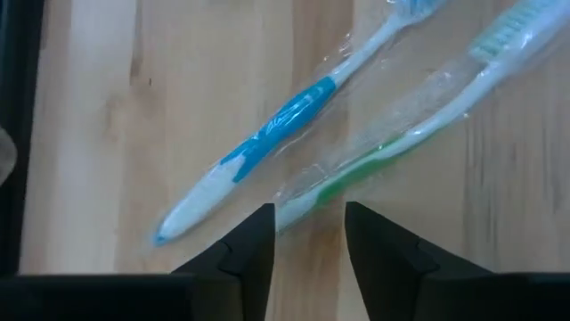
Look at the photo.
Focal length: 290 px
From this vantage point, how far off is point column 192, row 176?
~15.0 cm
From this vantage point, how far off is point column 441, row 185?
~10.7 cm
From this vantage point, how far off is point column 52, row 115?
~19.7 cm
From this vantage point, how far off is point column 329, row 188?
~12.2 cm
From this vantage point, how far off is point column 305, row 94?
~12.2 cm
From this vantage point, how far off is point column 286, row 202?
~12.9 cm
